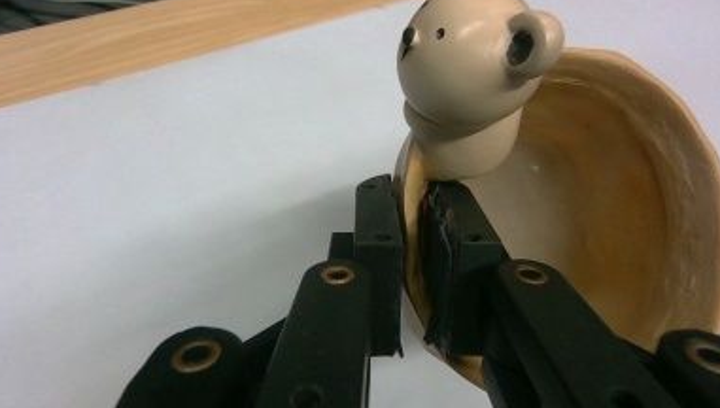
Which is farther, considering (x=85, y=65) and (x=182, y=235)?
(x=85, y=65)

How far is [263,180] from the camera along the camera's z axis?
0.741ft

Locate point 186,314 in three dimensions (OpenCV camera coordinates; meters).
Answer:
(-0.079, 0.050, 0.189)

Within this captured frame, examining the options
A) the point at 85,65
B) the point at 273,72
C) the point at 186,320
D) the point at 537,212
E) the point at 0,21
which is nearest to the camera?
the point at 537,212

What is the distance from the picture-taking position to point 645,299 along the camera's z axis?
4.30 inches

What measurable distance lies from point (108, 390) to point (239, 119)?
150 millimetres

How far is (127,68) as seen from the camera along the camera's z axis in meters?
0.29

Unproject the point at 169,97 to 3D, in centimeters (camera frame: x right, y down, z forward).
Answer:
(-11.6, -6.5, 25.1)

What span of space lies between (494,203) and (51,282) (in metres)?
0.20

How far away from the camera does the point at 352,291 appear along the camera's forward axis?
2.61 inches

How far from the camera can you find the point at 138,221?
21.0 centimetres

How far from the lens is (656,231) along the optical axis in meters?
0.11

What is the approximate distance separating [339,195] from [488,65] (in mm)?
163

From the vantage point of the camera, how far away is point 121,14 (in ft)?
1.03

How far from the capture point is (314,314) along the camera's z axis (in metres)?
0.06

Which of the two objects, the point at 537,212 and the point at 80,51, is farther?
the point at 80,51

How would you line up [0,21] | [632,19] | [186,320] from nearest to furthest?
[186,320]
[632,19]
[0,21]

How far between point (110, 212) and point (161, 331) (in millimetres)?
71

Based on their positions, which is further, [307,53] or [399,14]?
[399,14]

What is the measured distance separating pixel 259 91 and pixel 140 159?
0.08 metres

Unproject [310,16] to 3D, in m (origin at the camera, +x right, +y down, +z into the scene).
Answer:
(-0.039, -0.152, 0.329)

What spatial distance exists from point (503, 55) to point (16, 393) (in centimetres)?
21.8

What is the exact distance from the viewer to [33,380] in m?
0.17
